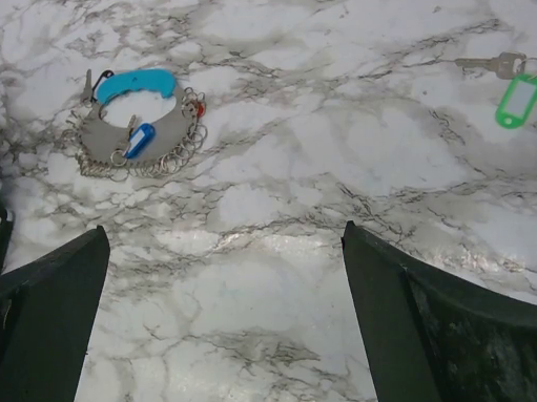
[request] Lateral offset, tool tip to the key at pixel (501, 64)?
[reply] Right 23.1 cm.
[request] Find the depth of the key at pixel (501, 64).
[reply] 35.0 cm.
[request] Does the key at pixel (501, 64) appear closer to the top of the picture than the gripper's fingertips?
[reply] Yes.
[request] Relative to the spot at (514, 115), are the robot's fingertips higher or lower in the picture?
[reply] Lower.
